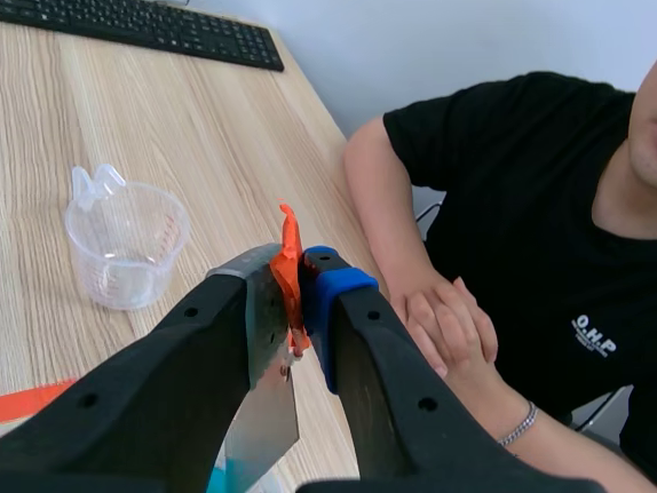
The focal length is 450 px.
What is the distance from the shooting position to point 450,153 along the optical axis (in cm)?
60.5

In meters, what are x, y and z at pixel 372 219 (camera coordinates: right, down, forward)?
(0.058, -0.036, 0.592)

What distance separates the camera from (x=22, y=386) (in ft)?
1.110

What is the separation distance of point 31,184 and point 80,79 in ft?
0.647

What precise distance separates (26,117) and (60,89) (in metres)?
0.067

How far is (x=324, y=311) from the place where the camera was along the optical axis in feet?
0.345

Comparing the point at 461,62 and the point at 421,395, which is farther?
the point at 461,62

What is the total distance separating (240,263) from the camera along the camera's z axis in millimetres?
113

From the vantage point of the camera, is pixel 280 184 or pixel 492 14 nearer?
pixel 280 184

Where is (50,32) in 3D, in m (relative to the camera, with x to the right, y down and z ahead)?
(-0.373, -0.288, 0.606)

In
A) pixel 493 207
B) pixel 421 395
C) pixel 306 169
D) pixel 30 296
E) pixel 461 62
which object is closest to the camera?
pixel 421 395

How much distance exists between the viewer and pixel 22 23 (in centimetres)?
58.8

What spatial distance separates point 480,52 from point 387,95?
0.194m

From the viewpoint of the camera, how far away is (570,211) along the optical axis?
0.514 meters

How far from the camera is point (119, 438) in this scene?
0.061 metres

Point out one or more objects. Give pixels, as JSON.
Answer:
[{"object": "metal plate", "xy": [266, 404]}]

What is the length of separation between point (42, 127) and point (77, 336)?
26.5 cm

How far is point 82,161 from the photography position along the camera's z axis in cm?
49.5
